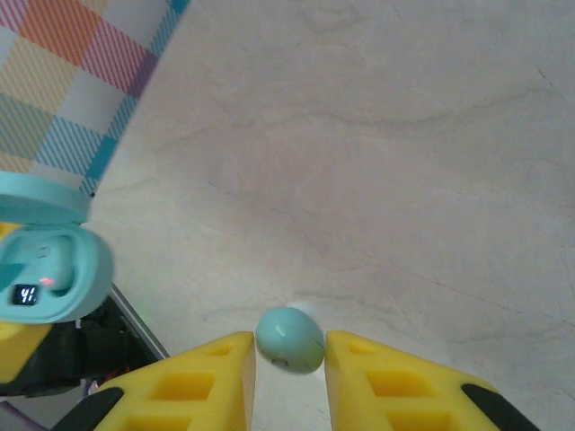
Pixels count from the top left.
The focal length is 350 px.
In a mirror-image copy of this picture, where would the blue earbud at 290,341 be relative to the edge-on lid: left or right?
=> Left
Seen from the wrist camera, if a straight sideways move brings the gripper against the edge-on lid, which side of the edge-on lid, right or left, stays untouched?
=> Left
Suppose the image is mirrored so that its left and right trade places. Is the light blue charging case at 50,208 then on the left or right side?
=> Right
